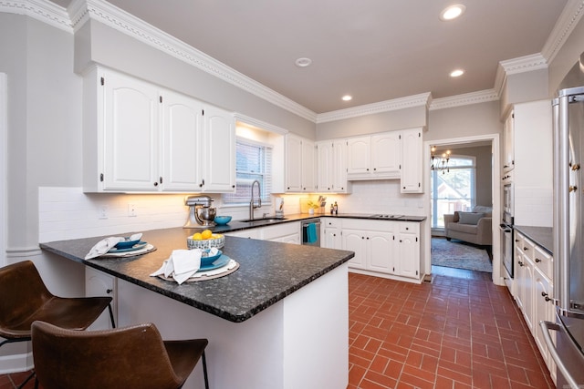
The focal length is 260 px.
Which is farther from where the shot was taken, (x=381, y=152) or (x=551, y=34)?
(x=381, y=152)

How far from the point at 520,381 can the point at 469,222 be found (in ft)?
18.6

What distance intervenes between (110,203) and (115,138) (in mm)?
619

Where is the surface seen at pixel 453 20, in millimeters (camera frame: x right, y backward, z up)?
(1359, -2195, 1462)

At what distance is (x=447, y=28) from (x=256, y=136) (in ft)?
8.60

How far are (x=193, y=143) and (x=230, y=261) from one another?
176 cm

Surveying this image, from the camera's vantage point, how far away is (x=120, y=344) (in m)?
0.76

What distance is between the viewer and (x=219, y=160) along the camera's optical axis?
3000 mm

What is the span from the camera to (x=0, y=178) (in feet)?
6.15

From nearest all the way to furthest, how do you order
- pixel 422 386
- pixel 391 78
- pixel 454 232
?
pixel 422 386
pixel 391 78
pixel 454 232

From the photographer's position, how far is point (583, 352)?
105 centimetres

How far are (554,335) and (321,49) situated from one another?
9.75 feet

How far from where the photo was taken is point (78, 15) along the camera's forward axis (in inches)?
80.8

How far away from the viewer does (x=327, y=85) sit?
3.53 meters

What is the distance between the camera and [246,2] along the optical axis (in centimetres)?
202

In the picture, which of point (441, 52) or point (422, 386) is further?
point (441, 52)

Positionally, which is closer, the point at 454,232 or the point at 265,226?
the point at 265,226

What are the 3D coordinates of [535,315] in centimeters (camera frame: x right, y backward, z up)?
(194, -209, -97)

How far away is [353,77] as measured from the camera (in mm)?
3293

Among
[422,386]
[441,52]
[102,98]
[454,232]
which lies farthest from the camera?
[454,232]

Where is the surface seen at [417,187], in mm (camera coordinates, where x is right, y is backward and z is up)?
(1870, -3900, 109)

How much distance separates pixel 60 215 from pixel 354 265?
363 cm

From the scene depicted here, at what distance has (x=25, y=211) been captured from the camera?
1926 mm
